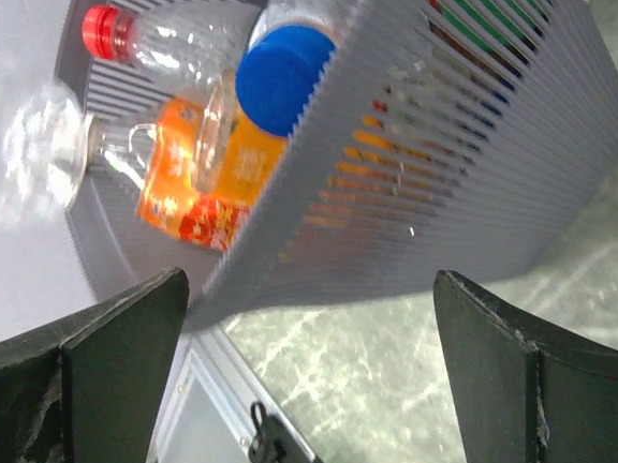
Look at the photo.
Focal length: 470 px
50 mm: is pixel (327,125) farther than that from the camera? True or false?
True.

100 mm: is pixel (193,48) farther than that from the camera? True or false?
True.

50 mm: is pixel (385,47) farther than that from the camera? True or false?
True.

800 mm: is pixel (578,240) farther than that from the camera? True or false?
False.

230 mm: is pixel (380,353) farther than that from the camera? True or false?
True.

